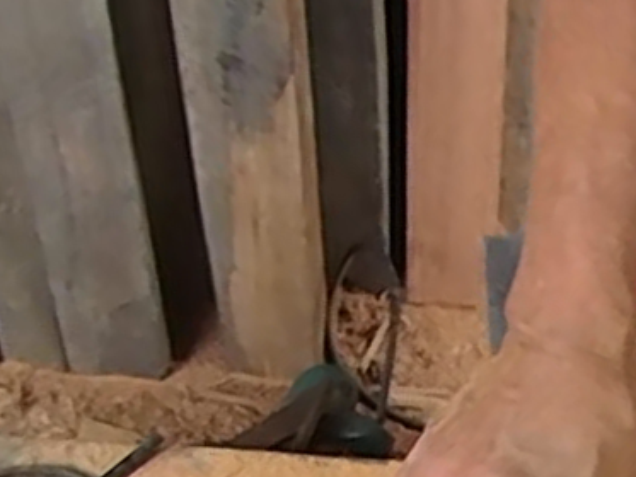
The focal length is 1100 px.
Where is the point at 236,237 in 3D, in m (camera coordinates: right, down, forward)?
(-0.080, 0.000, 1.102)

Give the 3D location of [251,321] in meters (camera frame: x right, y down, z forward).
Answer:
(-0.068, 0.087, 1.155)

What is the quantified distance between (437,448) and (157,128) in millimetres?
789

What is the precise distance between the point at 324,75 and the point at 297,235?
16.3 centimetres

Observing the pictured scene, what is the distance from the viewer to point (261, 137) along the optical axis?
3.368ft

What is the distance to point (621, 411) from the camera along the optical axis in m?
0.419

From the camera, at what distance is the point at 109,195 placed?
107.7cm

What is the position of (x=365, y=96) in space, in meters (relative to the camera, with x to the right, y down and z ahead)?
(0.051, -0.146, 1.137)

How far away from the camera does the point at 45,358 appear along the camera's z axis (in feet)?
4.019

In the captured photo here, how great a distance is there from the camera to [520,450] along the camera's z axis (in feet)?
1.364

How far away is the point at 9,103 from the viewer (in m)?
1.055

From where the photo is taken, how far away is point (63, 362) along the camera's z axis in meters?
1.220

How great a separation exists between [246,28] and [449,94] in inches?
11.64

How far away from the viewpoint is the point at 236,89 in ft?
3.265

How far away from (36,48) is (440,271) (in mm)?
510

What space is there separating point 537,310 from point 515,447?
0.060 metres

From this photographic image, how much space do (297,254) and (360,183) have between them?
119 millimetres

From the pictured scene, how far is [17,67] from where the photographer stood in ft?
3.346
